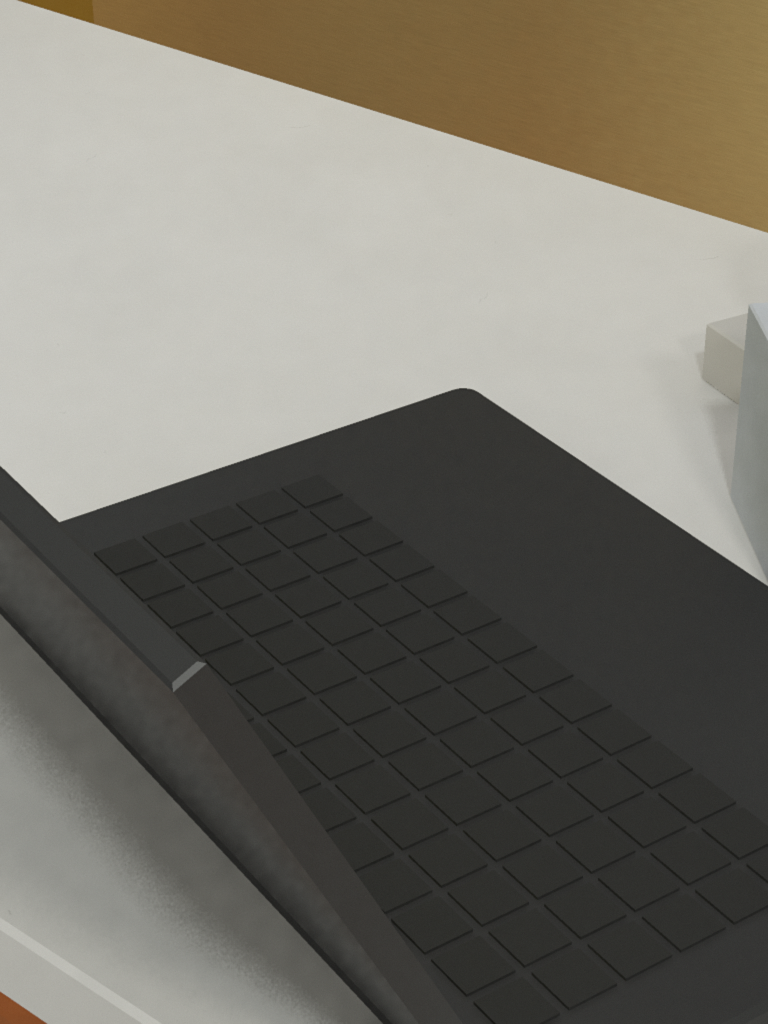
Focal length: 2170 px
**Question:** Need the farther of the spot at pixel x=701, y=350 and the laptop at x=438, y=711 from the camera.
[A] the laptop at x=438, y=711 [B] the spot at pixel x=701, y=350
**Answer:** B

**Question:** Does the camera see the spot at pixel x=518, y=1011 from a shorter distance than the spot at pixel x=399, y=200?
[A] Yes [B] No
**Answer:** A

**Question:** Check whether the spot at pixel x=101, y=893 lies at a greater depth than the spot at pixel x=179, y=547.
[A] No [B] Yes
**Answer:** A

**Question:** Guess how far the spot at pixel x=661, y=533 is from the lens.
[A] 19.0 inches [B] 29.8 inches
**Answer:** B

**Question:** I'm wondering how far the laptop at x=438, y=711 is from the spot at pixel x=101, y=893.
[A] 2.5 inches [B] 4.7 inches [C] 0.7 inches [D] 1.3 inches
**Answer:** B

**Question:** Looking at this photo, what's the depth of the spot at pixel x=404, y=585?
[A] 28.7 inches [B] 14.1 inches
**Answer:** A

